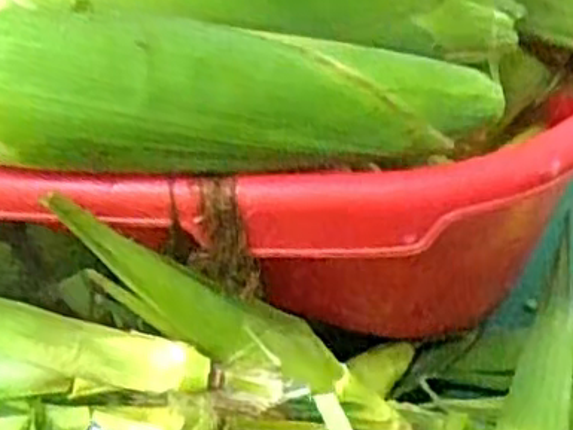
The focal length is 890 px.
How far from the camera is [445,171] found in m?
0.383

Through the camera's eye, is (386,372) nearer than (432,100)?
No

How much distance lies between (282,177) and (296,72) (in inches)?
1.80

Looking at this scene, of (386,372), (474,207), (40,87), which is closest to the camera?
(40,87)

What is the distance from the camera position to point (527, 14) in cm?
44.6

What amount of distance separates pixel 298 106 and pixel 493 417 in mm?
263

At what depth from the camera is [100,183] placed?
0.376m

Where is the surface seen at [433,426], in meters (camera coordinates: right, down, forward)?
(0.082, 0.118, 0.504)

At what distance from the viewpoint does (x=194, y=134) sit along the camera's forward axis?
356 mm

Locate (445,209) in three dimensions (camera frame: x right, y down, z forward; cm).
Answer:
(6.8, -0.3, 38.5)

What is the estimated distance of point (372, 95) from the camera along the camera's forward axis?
0.361m

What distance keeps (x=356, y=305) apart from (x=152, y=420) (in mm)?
144

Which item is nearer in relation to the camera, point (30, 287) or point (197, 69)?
point (197, 69)

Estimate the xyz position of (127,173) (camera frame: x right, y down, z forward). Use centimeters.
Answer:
(-6.8, -1.8, 37.4)

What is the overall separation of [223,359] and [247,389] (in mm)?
19

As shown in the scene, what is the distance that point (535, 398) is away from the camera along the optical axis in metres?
0.503

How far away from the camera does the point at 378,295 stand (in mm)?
496

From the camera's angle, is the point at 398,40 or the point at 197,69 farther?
the point at 398,40

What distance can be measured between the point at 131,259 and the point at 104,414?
79 mm

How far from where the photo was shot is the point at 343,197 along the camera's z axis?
0.381 m

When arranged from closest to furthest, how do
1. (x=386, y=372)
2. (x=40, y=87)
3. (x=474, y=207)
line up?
(x=40, y=87), (x=474, y=207), (x=386, y=372)

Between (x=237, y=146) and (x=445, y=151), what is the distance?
0.288ft

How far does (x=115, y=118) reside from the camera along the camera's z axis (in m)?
0.351
